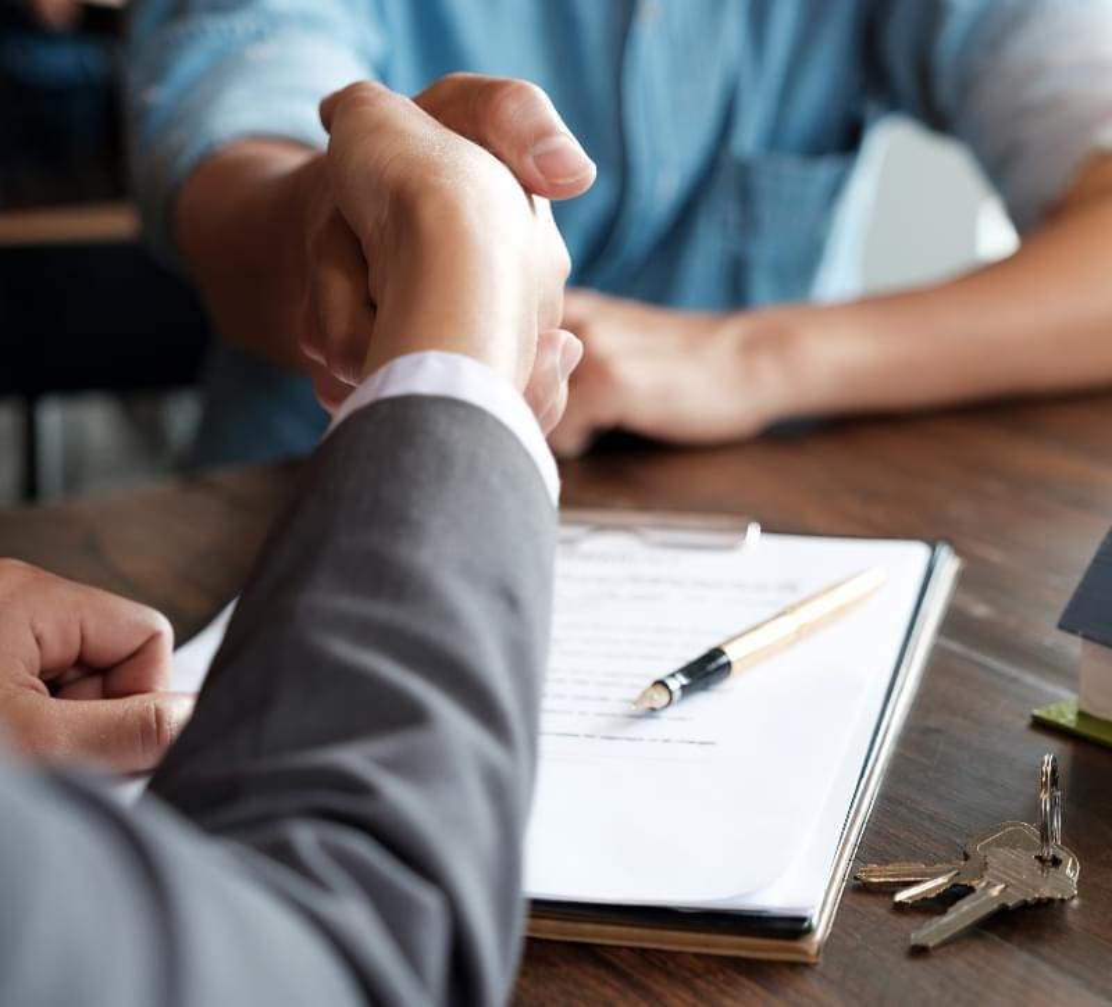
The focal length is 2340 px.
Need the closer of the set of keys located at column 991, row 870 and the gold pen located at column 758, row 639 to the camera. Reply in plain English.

Measured from the camera, the closer of the set of keys located at column 991, row 870 and the gold pen located at column 758, row 639 is the set of keys.

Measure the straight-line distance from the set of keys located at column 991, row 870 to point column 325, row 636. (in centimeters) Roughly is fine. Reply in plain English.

The distance of the set of keys located at column 991, row 870 from point column 325, row 636 is about 33 centimeters.

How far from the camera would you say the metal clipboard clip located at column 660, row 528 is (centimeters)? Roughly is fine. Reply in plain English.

The range from the camera to the metal clipboard clip located at column 660, row 528 is 135 centimeters.

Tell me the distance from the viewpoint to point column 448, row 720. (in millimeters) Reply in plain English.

The z-distance from the camera to point column 448, row 720 is 781 millimeters.

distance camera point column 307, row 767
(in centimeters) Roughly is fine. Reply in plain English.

From where the picture was taken, point column 307, row 767 is about 77 centimeters away.

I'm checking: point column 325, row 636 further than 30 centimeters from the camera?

Yes

